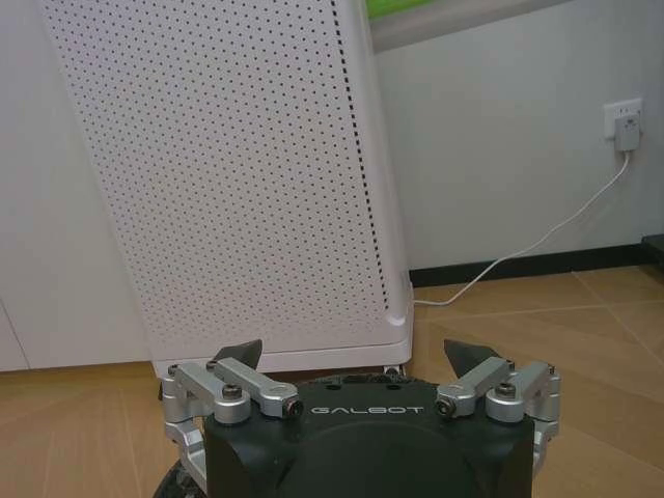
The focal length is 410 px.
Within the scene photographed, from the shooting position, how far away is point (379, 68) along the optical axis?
111.0 cm

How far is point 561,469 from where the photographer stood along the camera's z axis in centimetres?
53.9

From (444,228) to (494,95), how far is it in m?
0.38

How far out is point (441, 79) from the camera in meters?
1.08

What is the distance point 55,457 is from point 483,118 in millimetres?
1248

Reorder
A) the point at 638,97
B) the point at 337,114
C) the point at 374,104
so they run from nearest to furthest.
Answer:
the point at 337,114
the point at 374,104
the point at 638,97

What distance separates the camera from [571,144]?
105.6 cm

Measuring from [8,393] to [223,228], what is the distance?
0.87 metres

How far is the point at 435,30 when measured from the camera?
1055 mm

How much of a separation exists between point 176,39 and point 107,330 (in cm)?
65.9

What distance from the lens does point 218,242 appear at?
30.19 inches

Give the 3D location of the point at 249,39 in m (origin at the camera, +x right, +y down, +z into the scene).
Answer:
(-0.134, -0.343, 0.647)

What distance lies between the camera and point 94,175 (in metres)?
0.79

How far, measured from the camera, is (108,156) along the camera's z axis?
2.512ft

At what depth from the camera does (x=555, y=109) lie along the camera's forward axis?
1042 mm

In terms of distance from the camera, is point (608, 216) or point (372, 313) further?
point (608, 216)

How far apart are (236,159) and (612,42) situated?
94.9cm

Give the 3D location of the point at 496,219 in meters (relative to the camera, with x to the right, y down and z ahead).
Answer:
(0.463, -0.100, 1.154)

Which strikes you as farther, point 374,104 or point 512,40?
point 512,40

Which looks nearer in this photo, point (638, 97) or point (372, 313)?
point (372, 313)

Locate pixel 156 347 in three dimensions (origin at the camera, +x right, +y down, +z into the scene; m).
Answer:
(-0.381, 0.199, 0.873)

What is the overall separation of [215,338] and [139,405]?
271mm

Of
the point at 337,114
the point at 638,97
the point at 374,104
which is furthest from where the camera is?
the point at 638,97
